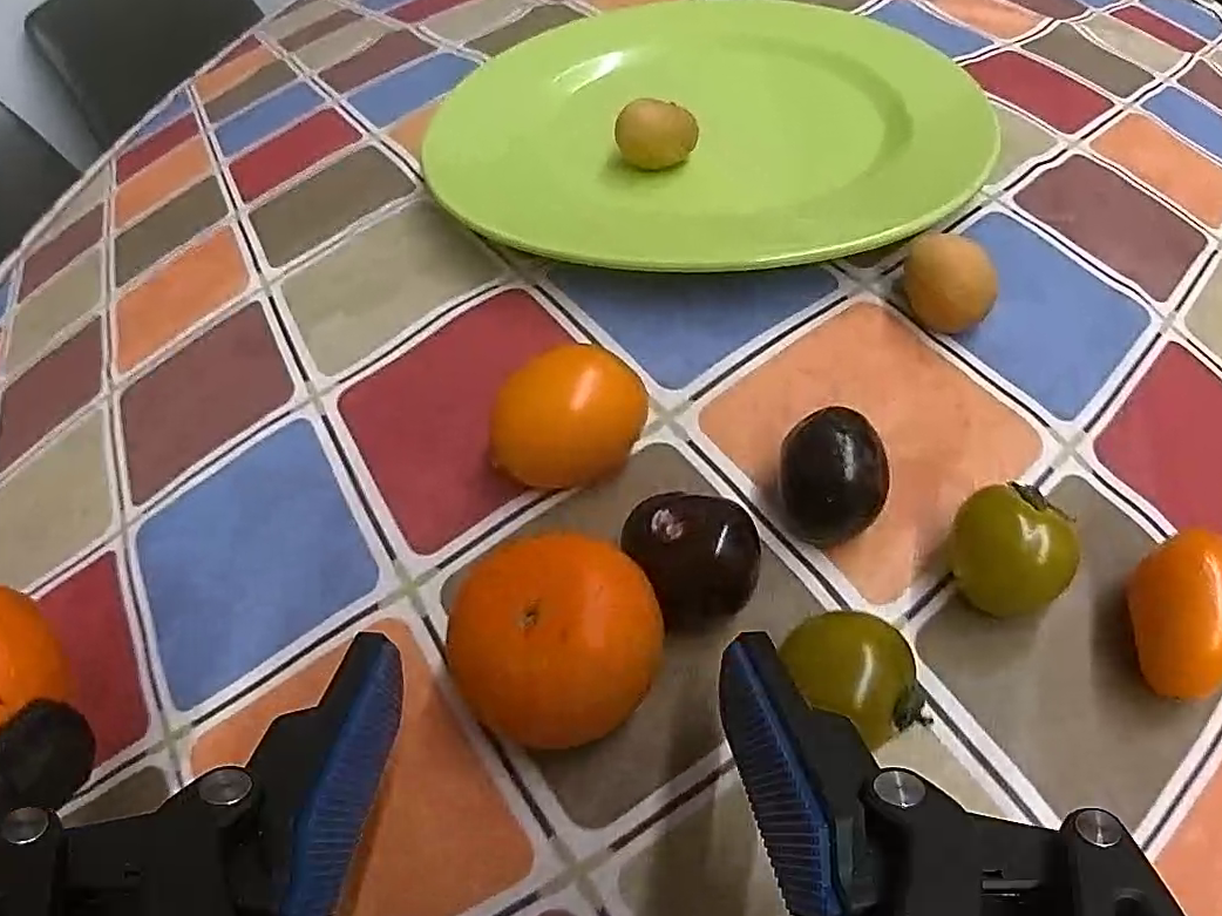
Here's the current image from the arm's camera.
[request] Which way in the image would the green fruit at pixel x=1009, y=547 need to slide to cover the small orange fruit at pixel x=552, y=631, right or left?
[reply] left
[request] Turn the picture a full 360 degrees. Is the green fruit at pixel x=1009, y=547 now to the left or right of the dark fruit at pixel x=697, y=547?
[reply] right
